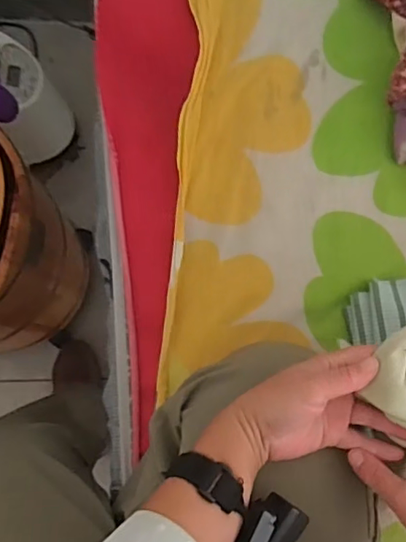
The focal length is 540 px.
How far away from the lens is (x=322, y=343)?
1.941 ft

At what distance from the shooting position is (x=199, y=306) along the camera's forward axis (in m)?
0.608

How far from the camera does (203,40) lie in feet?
2.170

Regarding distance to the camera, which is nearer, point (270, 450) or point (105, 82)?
point (270, 450)

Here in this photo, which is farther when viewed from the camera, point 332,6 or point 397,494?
point 332,6

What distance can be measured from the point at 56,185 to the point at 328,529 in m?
0.912

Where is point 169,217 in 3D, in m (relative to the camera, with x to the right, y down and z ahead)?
(-0.033, -0.055, 0.630)

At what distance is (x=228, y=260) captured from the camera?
61.6 centimetres

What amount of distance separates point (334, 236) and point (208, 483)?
0.340 meters

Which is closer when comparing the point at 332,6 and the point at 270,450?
the point at 270,450

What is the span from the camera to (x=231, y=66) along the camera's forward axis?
65.1 cm

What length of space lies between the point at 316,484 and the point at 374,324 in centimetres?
19.9

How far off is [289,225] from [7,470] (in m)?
0.394

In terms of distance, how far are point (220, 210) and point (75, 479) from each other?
329 millimetres

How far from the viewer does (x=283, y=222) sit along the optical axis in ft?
2.032

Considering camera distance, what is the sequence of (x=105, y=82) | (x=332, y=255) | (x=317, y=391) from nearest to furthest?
(x=317, y=391) < (x=332, y=255) < (x=105, y=82)

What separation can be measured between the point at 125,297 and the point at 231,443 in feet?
0.920

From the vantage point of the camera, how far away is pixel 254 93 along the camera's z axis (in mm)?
648

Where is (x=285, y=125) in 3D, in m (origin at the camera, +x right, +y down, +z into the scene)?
(0.097, -0.162, 0.642)

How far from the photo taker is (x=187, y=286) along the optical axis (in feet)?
2.011

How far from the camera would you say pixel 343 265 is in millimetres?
599

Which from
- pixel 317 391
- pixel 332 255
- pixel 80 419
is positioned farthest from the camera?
pixel 80 419

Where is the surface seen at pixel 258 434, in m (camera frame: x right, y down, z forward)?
(0.041, 0.120, 0.385)
